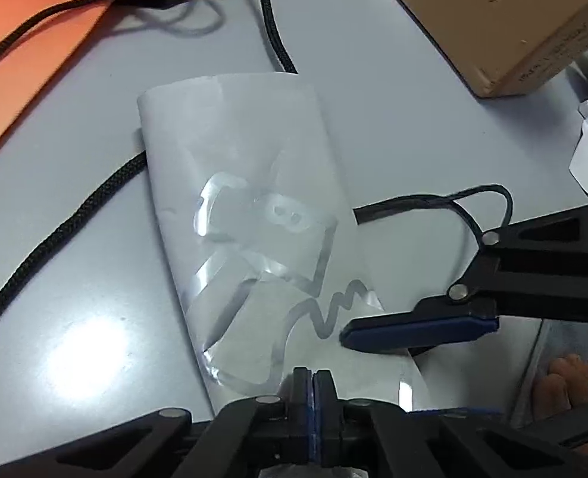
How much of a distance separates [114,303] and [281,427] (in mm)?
90

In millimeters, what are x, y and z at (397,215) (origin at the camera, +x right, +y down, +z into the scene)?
(56, -13, 238)

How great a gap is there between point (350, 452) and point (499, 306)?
9.0cm

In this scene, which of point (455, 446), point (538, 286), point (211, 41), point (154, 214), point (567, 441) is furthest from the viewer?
point (211, 41)

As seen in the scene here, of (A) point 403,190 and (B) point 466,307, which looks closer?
(B) point 466,307

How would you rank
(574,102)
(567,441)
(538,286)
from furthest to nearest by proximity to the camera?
1. (574,102)
2. (538,286)
3. (567,441)

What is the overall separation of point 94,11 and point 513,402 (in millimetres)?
311

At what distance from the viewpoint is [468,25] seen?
0.308m

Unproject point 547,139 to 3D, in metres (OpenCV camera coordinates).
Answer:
(0.239, -0.099, 0.365)

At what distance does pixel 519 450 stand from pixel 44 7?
0.265 m

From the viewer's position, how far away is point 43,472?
6.1 centimetres

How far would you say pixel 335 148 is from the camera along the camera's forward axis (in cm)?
24.0

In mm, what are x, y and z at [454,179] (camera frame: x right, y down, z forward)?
(104, -40, 273)

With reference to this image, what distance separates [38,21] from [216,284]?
0.533ft

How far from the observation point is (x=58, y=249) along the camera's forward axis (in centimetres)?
15.7

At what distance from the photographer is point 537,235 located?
0.531 ft

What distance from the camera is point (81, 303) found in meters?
0.153

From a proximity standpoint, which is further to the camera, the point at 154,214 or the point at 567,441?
the point at 154,214

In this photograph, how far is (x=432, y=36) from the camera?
33.9 cm

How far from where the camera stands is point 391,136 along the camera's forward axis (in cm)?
26.4

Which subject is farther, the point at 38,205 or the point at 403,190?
the point at 403,190

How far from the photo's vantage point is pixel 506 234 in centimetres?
16.7

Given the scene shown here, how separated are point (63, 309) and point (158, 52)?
14.5 cm
